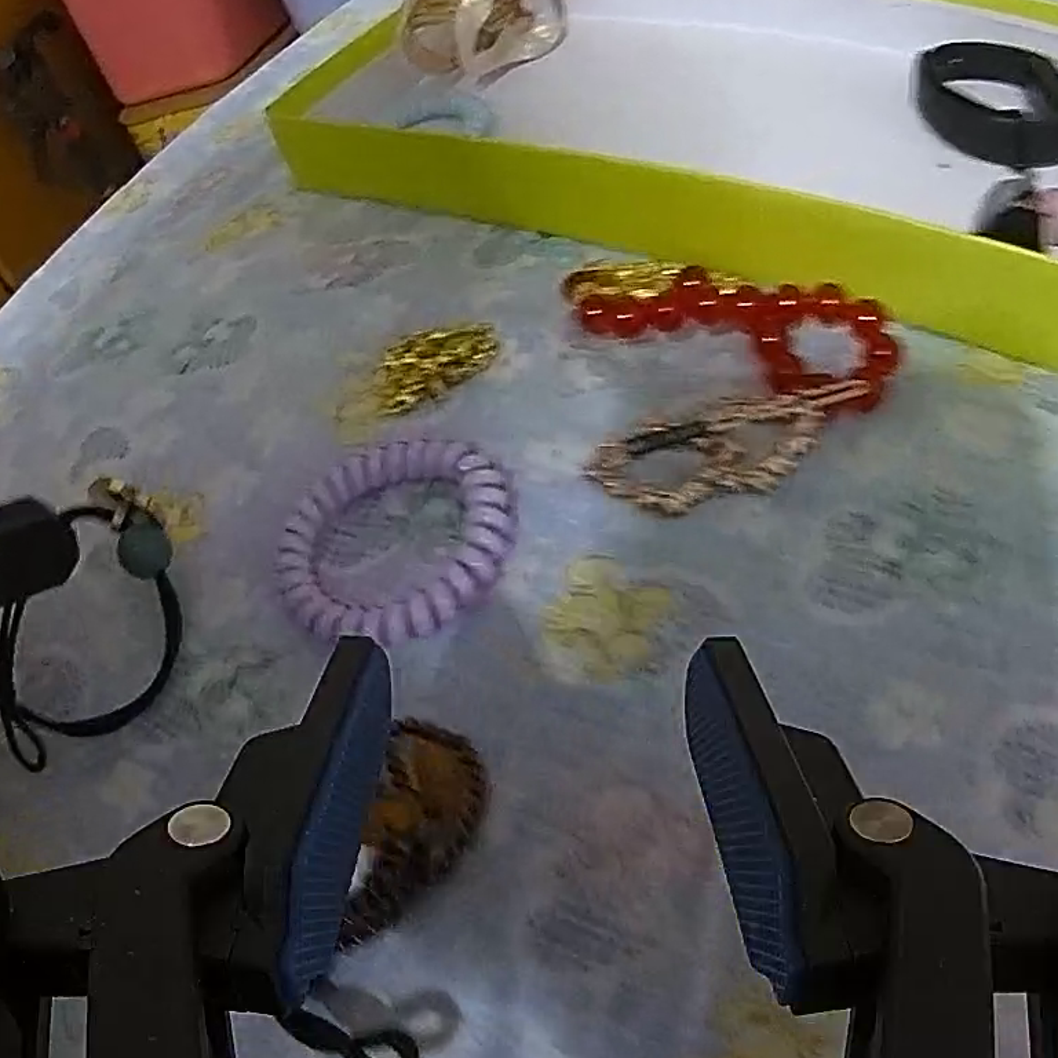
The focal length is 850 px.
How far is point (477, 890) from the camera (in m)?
0.135
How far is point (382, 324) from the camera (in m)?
0.234
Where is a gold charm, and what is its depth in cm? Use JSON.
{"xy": [426, 367], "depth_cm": 21.8}
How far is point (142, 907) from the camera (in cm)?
6.3
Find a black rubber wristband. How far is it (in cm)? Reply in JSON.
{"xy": [1046, 131], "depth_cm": 20.8}
